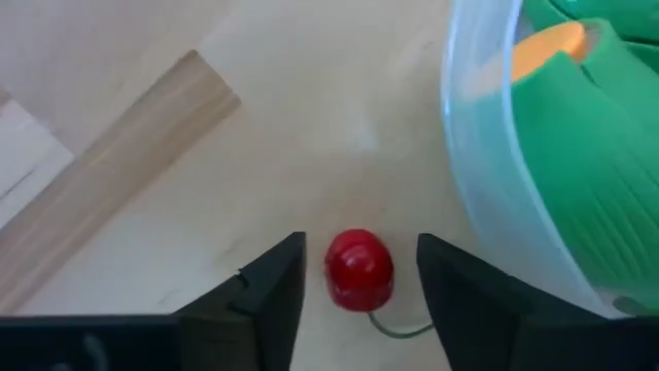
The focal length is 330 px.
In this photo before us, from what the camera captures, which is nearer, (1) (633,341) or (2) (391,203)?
(1) (633,341)

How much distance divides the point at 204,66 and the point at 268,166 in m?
0.043

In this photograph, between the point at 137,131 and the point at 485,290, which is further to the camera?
the point at 137,131

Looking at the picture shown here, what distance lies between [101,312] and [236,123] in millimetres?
91

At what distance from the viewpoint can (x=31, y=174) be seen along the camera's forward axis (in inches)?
4.72

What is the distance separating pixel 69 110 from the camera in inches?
4.67

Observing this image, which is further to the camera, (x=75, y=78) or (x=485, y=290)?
(x=75, y=78)

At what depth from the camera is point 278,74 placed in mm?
126

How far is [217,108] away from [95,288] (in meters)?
0.084

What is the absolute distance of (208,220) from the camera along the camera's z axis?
129 mm

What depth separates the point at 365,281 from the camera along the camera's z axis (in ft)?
0.402

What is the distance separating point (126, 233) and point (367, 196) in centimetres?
9.4

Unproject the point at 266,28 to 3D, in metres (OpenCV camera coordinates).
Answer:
(-0.025, -0.060, 0.123)

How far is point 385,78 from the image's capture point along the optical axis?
128mm

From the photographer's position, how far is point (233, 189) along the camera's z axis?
0.129 m

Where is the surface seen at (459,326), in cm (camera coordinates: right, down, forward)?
(3.0, 3.3, 7.9)

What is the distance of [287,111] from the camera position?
0.420 feet
